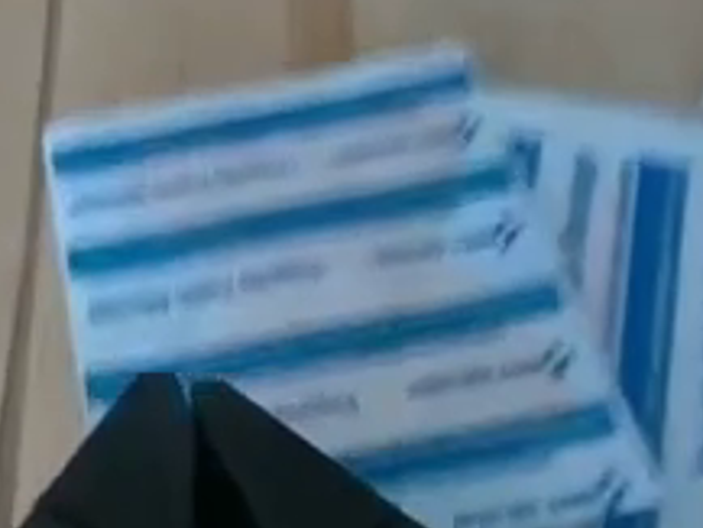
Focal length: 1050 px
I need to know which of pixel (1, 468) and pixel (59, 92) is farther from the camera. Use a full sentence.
In terms of distance to the camera, between pixel (1, 468) and pixel (59, 92) the larger belongs to pixel (59, 92).
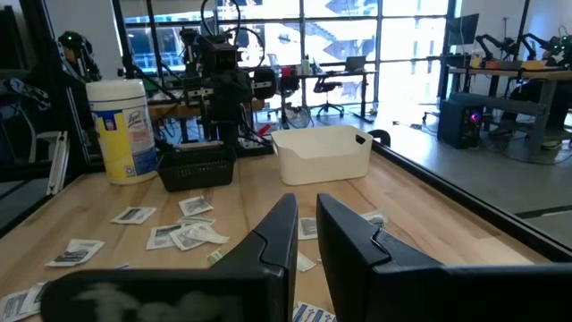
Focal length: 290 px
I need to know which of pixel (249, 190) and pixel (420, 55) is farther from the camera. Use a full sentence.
In terms of distance to the camera, between pixel (249, 190) and pixel (420, 55) the larger belongs to pixel (420, 55).
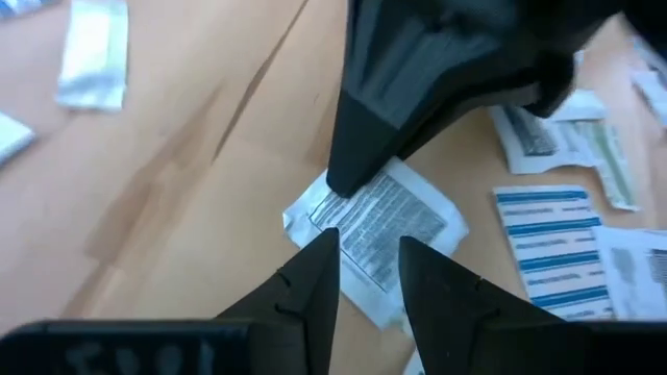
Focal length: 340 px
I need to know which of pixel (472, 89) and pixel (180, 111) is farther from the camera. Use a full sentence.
In terms of distance to the camera, between pixel (472, 89) and pixel (180, 111) the larger belongs to pixel (180, 111).
